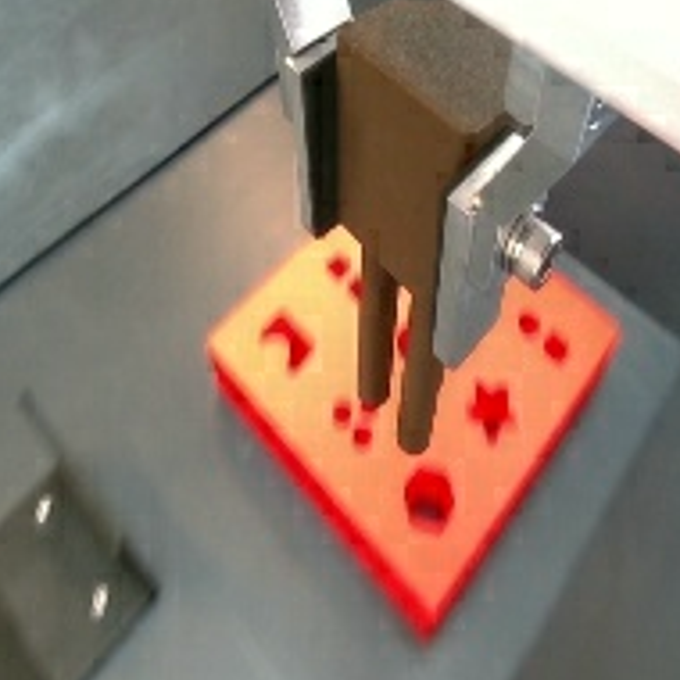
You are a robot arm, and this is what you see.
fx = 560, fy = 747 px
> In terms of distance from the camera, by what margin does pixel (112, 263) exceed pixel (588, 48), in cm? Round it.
47
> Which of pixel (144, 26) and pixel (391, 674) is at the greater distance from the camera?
pixel (144, 26)
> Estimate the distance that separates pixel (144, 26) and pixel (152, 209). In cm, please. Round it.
15
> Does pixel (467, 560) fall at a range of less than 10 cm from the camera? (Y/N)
N.
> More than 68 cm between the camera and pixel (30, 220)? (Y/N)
N.
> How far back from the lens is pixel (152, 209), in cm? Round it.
57
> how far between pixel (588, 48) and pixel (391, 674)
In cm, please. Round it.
35
